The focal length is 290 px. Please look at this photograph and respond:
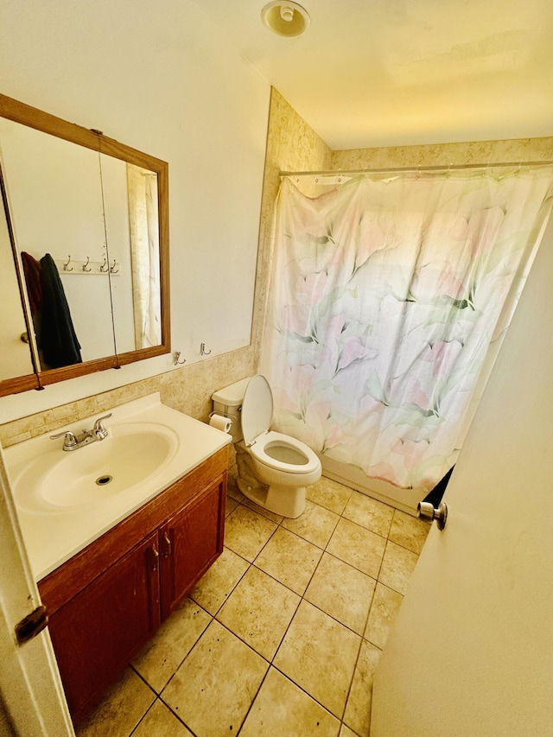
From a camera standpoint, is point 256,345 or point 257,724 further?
point 256,345

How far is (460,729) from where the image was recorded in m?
0.47

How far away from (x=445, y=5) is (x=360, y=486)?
2419 mm

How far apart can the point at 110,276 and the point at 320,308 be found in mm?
1237

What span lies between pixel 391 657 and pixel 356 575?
25.1 inches

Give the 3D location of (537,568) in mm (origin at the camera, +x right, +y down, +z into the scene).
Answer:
(348, 265, 386)

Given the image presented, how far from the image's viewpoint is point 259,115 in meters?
1.55

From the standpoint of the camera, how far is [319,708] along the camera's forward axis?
3.46 ft

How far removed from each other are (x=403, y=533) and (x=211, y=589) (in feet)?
3.95

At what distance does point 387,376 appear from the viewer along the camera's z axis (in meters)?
1.81

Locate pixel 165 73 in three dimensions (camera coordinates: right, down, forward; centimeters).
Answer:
(-41, -110, 108)

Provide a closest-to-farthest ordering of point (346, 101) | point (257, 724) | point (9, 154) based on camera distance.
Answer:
point (9, 154)
point (257, 724)
point (346, 101)

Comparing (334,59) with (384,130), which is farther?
(384,130)

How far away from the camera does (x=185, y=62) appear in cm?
113

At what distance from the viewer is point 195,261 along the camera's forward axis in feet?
4.64

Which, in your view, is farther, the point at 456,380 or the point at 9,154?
the point at 456,380

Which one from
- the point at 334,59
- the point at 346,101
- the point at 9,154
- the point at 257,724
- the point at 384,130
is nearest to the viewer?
the point at 9,154

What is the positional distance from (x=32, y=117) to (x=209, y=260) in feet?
2.55

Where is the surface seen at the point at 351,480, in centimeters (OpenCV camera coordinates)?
(56, 85, 219)

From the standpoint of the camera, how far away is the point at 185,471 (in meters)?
1.01

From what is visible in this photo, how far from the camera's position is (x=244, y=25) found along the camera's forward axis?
119cm

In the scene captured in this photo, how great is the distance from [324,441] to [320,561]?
0.75 m

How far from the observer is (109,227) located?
1.04 metres
